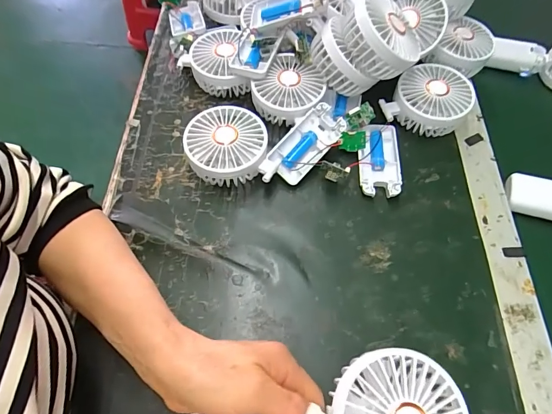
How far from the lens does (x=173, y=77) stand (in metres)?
0.499

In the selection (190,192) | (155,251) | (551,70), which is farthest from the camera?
(551,70)

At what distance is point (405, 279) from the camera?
0.369 m

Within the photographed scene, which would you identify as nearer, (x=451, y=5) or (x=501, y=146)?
(x=451, y=5)

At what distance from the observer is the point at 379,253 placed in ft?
1.256

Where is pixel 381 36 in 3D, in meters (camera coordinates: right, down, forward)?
(0.105, -0.169, 0.372)

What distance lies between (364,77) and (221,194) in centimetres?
20.3

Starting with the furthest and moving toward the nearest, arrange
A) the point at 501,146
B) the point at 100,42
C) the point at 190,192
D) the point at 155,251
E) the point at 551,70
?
1. the point at 100,42
2. the point at 501,146
3. the point at 551,70
4. the point at 190,192
5. the point at 155,251

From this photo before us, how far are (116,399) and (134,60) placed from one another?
1.638 metres

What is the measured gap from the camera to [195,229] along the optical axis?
1.278ft

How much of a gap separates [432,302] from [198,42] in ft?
1.320

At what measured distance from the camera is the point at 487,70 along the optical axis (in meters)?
0.572

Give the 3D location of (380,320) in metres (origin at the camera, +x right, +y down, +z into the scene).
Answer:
(0.096, 0.105, 0.346)

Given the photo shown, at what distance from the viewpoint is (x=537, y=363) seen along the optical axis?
332 mm

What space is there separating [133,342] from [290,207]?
209 mm

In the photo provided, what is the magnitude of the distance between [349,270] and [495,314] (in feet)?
0.462

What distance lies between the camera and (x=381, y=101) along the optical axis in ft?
1.476

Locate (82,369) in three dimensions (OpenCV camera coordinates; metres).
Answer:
(-0.165, 0.138, 0.320)

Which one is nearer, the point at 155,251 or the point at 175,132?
the point at 155,251

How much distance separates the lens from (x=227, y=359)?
22.8 cm

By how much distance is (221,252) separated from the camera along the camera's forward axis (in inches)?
14.83

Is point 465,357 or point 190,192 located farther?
point 190,192

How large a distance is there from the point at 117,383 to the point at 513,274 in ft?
1.252
